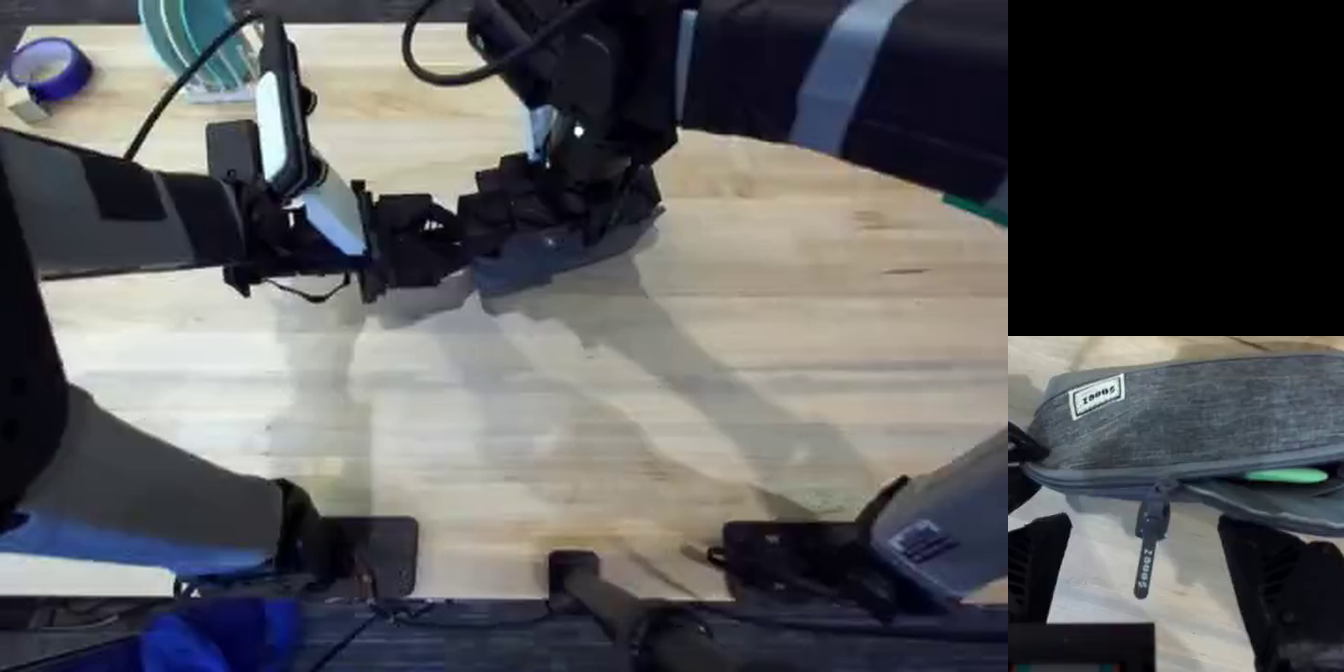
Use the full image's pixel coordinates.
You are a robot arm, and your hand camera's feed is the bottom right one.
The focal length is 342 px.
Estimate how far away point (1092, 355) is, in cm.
24.0
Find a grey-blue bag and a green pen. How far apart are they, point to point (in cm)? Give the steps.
Grey-blue bag: pixel (1242, 410), depth ≈ 17.7 cm
Green pen: pixel (1287, 476), depth ≈ 21.4 cm
Gap in the image plane ≈ 5.0 cm
Depth gap = 21.4 − 17.7 = 3.7 cm
Total distance = √(gap in the image plane² + depth gap²) = √(5.0² + 3.7²) = 6.2 cm
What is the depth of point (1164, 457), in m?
0.174
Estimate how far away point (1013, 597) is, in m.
0.119
